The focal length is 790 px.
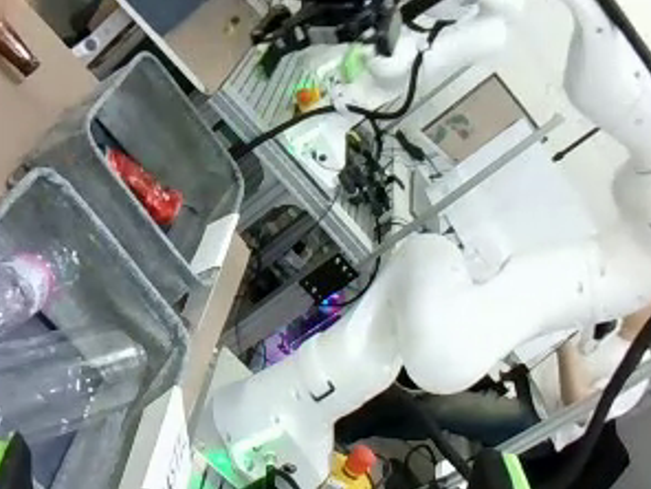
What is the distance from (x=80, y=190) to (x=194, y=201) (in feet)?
0.795

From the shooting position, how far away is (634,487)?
2.932 metres

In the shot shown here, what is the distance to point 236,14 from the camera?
2310 millimetres

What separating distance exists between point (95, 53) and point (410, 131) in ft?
4.047

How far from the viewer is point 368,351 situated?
969mm

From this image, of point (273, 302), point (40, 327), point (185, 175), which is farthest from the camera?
point (273, 302)

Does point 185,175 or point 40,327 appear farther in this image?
point 185,175

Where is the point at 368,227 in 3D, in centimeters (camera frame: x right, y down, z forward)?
(11.1, -4.3, 202.0)

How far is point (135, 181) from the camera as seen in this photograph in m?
0.845

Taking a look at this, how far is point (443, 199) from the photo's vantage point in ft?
6.469

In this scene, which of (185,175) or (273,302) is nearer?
(185,175)

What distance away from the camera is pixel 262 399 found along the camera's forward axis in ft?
3.302

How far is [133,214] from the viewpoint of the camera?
71.7cm

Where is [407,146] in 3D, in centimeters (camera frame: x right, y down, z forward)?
(28.7, -33.6, 270.5)

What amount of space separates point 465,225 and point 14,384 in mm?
1548

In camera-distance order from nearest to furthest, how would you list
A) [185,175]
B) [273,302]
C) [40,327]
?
1. [40,327]
2. [185,175]
3. [273,302]

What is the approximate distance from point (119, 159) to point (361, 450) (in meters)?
0.571

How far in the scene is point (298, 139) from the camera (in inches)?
72.65

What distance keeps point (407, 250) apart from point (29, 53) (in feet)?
1.707

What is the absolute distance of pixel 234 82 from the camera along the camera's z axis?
6.028 ft

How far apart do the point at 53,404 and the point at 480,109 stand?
7.199 ft

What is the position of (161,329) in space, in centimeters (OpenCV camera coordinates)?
(-14.5, 7.5, 69.2)
